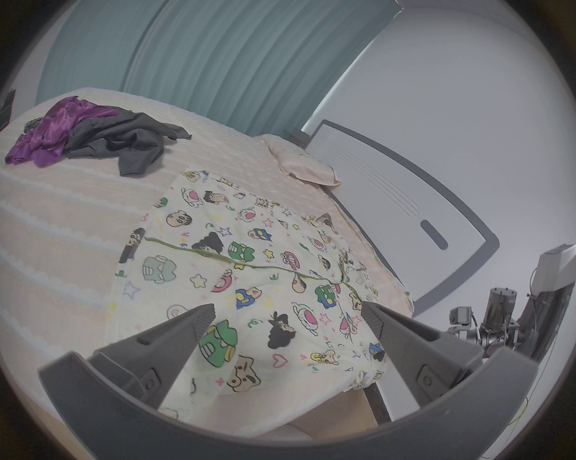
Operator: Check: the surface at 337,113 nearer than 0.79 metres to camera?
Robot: no
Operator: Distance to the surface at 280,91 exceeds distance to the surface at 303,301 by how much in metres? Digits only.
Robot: 0.899
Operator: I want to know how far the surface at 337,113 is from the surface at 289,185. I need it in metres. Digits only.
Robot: 1.003
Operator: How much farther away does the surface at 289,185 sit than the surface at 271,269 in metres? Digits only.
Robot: 0.415
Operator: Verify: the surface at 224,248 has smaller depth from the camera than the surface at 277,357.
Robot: no
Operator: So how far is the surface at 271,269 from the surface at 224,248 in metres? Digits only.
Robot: 0.090
